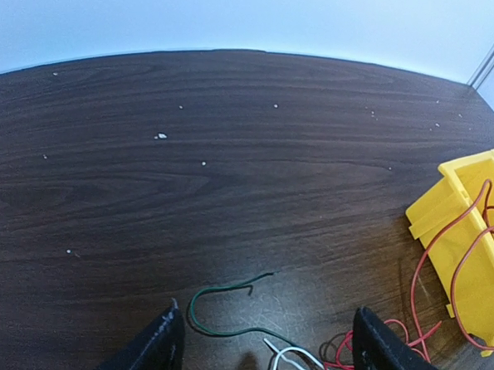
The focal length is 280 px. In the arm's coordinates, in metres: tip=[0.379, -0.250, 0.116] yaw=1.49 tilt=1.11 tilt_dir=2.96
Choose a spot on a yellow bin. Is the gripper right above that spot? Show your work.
Yellow bin: pixel (489, 294)
Going straight down, the gripper lands at: (238, 344)
Offset right in the image ≈ 0.202 m
Offset up in the image ≈ 0.014 m
Image right, in the arm's axes = (cos(yaw), sin(yaw)) = (cos(1.49), sin(1.49)) = (0.081, 0.997)
Image up, in the arm's axes = (-sin(yaw), cos(yaw)) = (-0.997, 0.081)
Move = offset right × image right + offset up × image up = 0.202 × (0.081, 0.997) + 0.014 × (-0.997, 0.081) = (0.002, 0.203) m
Target = tip + move = (0.379, -0.250) + (0.002, 0.203) = (0.381, -0.047) m
Length of the move = √(0.002² + 0.203²) = 0.203 m
Lined up (within 0.02 m)? 0.203 ≥ 0.02, so no
